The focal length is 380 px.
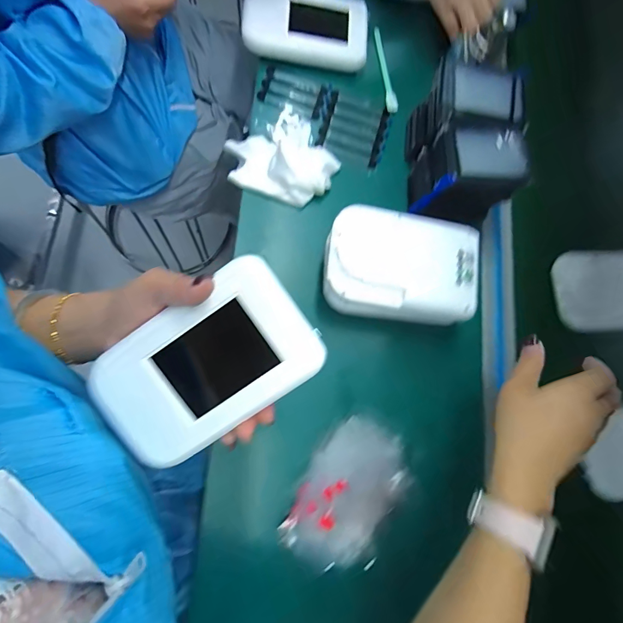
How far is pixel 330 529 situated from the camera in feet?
1.255

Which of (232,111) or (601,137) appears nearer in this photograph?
(232,111)

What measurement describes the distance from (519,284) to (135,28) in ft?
3.304

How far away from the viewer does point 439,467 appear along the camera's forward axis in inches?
18.16

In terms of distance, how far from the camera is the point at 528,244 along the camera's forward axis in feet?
3.311

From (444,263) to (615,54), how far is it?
0.774 meters

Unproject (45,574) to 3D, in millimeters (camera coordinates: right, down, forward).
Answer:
(-117, 116, 170)

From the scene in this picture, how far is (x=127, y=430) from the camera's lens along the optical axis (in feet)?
0.867

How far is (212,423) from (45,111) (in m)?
0.421

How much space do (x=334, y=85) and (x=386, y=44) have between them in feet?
0.433

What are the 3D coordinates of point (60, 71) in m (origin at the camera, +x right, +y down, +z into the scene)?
(-0.284, -0.272, 0.434)

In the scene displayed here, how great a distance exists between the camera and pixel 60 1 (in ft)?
1.384

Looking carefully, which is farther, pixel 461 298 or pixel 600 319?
pixel 600 319

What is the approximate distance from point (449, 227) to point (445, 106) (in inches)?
4.92

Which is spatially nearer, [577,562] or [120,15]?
[120,15]

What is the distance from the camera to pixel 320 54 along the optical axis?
1.566 ft

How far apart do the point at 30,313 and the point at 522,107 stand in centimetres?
50.4

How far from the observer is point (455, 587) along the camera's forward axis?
10.73 inches

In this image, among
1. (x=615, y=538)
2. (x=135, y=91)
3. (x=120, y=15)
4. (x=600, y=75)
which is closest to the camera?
(x=120, y=15)

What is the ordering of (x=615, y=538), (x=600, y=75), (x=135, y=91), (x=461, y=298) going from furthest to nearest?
(x=600, y=75)
(x=615, y=538)
(x=135, y=91)
(x=461, y=298)

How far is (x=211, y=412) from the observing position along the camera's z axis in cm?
26.3

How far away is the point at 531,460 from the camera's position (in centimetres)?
29.3

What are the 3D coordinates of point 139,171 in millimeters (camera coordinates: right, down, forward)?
(-282, -230, 631)
